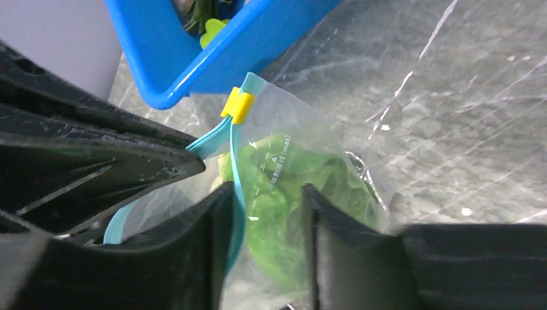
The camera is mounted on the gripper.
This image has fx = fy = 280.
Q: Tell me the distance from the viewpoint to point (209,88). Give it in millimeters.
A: 342 millimetres or so.
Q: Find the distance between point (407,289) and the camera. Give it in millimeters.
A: The depth is 29 millimetres.
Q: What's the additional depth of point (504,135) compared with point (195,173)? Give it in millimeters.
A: It's 110 millimetres deeper.
